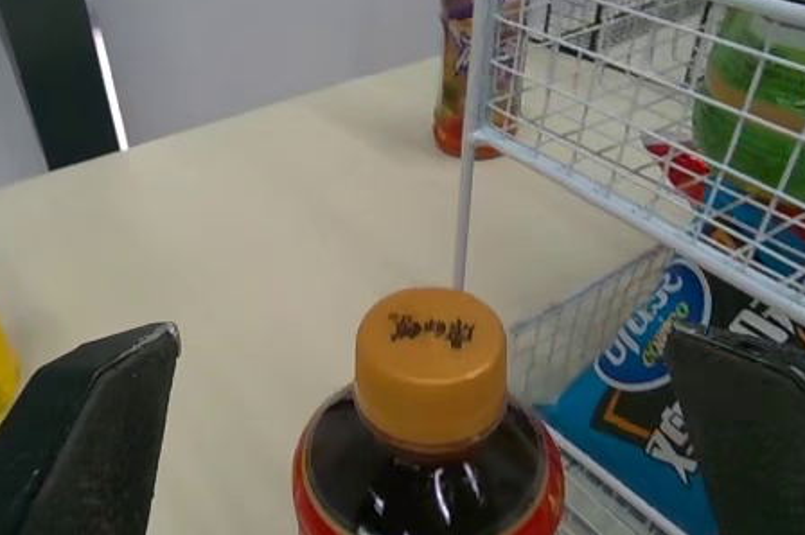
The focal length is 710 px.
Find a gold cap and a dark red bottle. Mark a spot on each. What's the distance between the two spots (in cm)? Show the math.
Gold cap: pixel (428, 343), depth ≈ 13.7 cm
Dark red bottle: pixel (424, 474), depth ≈ 14.7 cm
Offset in the image plane ≈ 2.8 cm
Depth offset = 14.7 − 13.7 = 1.0 cm
Straight-line distance = √(offset in the image plane² + depth offset²) = √(2.8² + 1.0²) = 3.0 cm
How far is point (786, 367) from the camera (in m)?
0.077
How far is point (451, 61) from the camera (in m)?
0.482
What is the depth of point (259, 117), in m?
0.581
